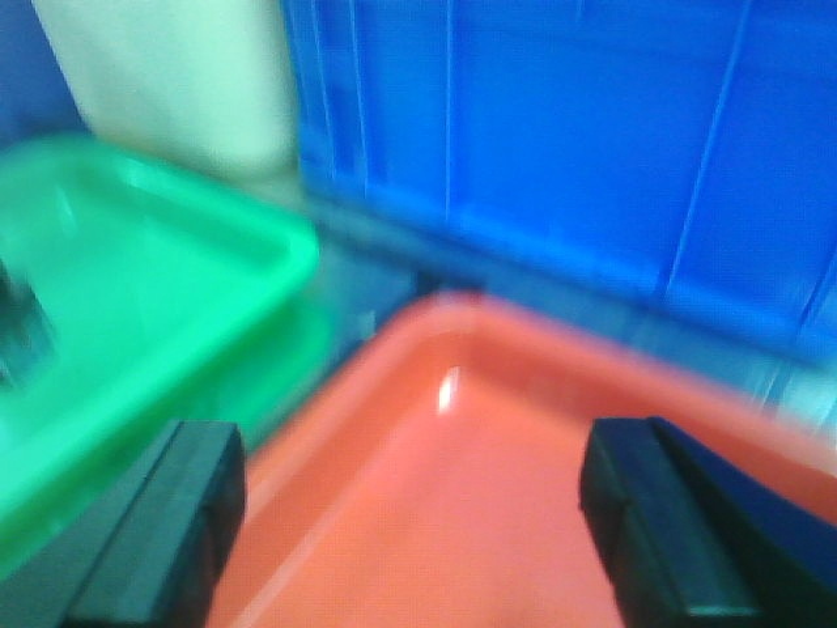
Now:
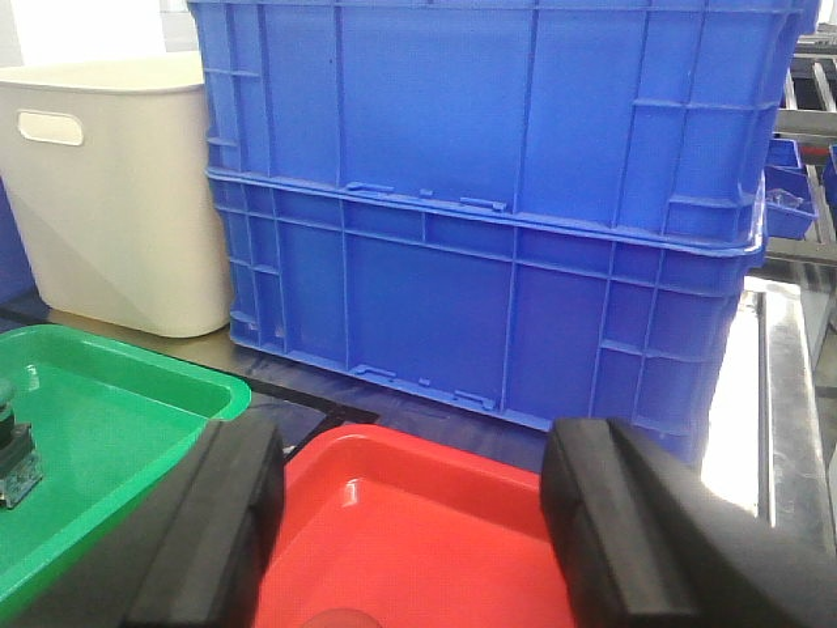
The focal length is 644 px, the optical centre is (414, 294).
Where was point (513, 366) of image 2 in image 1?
[697, 227]
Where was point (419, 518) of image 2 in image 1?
[547, 443]
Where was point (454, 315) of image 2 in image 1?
[612, 146]
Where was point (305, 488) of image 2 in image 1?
[381, 389]
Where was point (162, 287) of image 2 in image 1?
[208, 94]
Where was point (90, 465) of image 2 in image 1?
[115, 328]
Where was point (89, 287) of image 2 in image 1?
[123, 93]
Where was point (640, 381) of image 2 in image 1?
out of view
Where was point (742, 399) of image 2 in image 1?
out of view
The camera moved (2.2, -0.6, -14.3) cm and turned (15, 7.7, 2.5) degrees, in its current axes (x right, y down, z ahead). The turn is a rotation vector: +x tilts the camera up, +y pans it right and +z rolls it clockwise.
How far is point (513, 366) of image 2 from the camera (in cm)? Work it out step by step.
Match in image 1: (697, 227)
Lens distortion: small
Corrected for the turn = (697, 227) rotated by (-15, -7.7, -2.5) degrees = (600, 386)
Shift in x = 600 − 513 = 87 px
Pixels from centre = 600 − 414 = 186 px
Depth = (focal length × move right − pixels from centre × move ahead) ÷ shift = (644 × 2.2 − 186 × (-14.3)) ÷ 87 = (1416.8 − (-2659.8)) ÷ 87 = 4076.6 ÷ 87 = 46.9 cm
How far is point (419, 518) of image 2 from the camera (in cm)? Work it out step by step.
Match in image 1: (547, 443)
Lens distortion: small
Corrected for the turn = (547, 443) rotated by (-15, -7.7, -2.5) degrees = (478, 627)
Shift in y = 627 − 518 = 109 px
Pixels from centre = 627 − 294 = 333 px
Depth = (focal length × move down − pixels from centre × move ahead) ÷ shift = (644 × (-0.6) − 333 × (-14.3)) ÷ 109 = (-386.4 − (-4761.9)) ÷ 109 = 4375.5 ÷ 109 = 40.1 cm
